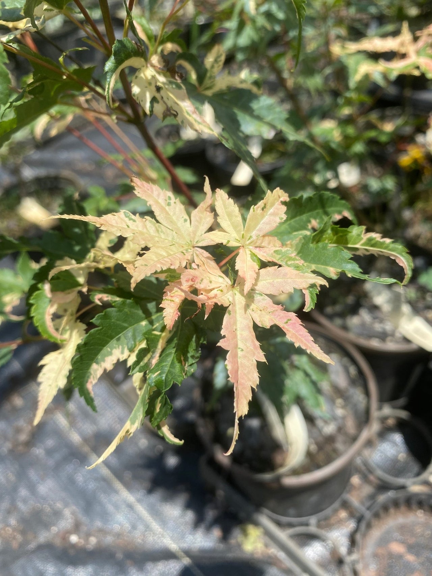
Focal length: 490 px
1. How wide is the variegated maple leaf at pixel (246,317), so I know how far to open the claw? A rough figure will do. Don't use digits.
Nine centimetres.
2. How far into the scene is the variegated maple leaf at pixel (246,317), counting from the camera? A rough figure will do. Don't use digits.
Thirty-one centimetres.
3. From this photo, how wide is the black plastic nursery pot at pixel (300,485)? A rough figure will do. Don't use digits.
Twenty-one centimetres.
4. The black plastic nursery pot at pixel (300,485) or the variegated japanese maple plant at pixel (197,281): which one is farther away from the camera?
The black plastic nursery pot.
